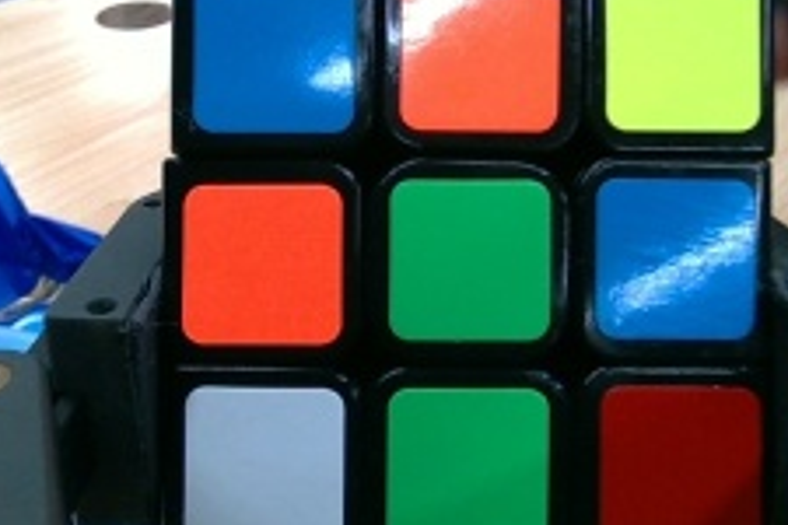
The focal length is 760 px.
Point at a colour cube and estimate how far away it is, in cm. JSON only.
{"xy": [464, 355], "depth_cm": 7.7}
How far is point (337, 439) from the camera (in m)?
0.08
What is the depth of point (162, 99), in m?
0.38
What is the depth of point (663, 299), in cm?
7.7
